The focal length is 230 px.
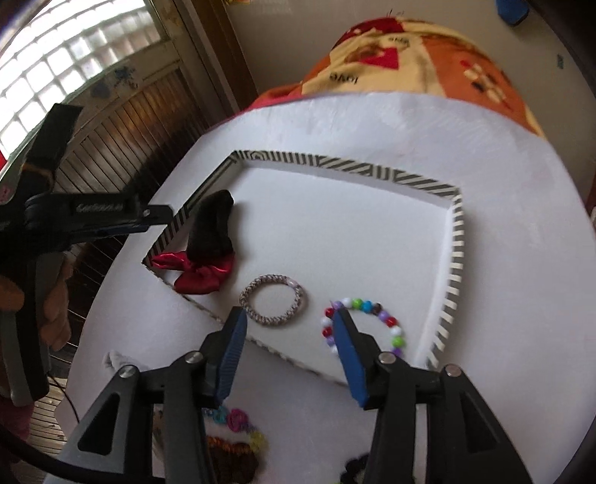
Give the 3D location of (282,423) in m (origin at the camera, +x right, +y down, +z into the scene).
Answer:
(-0.012, 0.154, 0.152)

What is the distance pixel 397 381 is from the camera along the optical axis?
62 mm

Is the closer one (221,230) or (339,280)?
(339,280)

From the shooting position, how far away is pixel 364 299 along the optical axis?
0.203 m

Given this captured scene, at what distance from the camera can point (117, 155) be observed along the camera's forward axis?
1.202 ft

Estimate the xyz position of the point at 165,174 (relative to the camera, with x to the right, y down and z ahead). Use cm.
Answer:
(-33.9, -17.9, 50.8)

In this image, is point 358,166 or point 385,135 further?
point 385,135

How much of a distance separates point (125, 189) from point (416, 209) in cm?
56.0

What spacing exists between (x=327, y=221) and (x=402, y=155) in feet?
0.480

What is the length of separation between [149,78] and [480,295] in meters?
0.716

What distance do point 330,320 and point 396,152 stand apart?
239mm

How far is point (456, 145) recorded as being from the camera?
10.09 inches

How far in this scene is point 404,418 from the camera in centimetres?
4.6

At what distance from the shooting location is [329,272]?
0.743 feet

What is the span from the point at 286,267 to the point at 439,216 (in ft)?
0.613

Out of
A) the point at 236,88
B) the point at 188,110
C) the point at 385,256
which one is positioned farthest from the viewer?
the point at 236,88

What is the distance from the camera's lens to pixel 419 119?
0.278 metres

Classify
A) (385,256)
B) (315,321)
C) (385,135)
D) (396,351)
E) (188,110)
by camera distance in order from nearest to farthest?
(396,351), (315,321), (385,256), (385,135), (188,110)

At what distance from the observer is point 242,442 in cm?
13.9

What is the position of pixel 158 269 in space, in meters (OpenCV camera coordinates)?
(-0.180, 0.034, 0.259)

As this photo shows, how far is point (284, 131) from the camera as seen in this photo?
13.91 inches

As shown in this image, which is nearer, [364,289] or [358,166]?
[364,289]

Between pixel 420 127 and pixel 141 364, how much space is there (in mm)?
489
